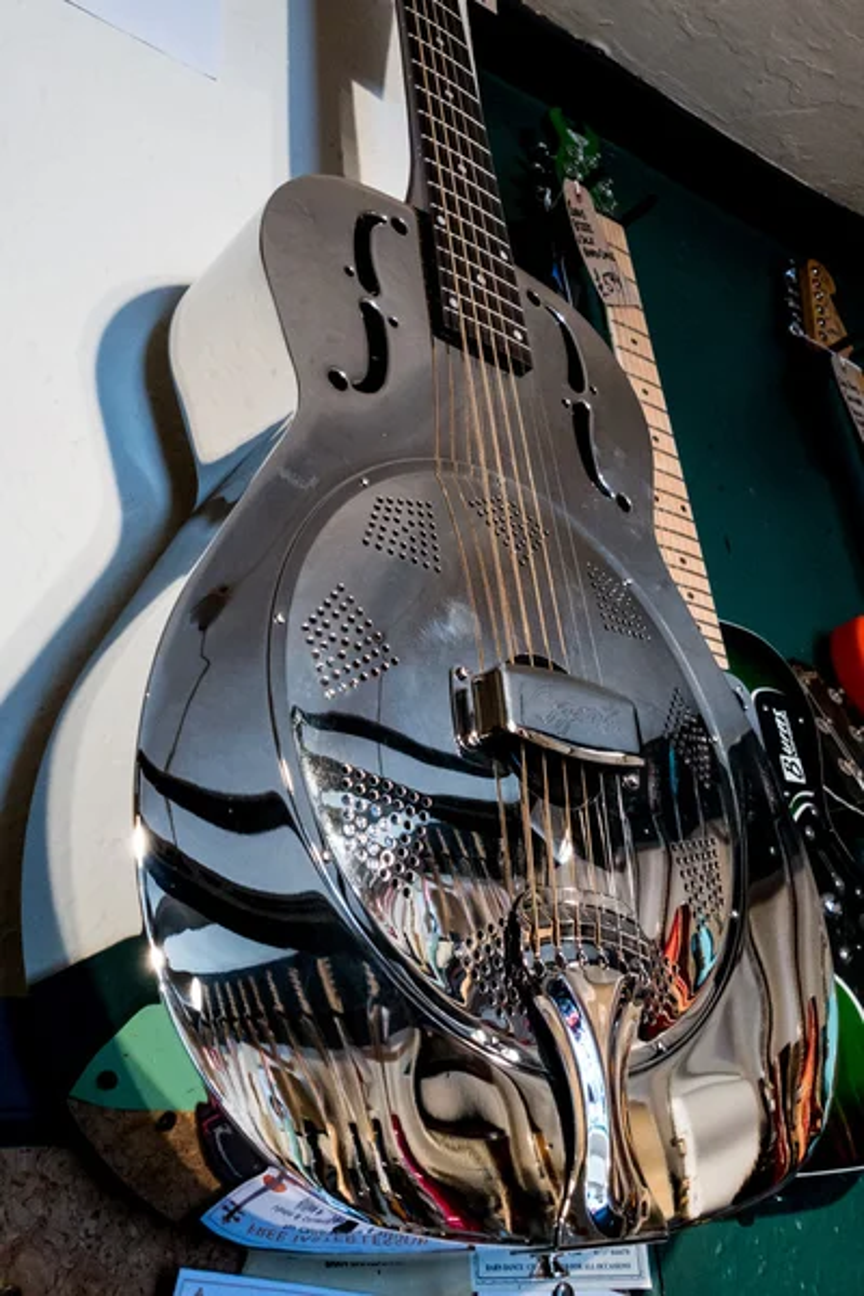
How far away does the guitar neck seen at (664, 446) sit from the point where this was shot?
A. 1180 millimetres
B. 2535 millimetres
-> A. 1180 millimetres
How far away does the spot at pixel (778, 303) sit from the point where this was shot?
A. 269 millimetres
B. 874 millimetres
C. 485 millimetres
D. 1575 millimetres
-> D. 1575 millimetres
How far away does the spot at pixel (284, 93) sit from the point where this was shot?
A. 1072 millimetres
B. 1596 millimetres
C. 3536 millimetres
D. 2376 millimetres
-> A. 1072 millimetres
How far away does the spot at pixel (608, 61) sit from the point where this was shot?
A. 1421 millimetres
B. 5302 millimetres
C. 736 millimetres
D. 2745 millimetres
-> A. 1421 millimetres
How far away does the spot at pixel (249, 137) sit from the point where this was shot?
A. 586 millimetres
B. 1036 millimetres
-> B. 1036 millimetres
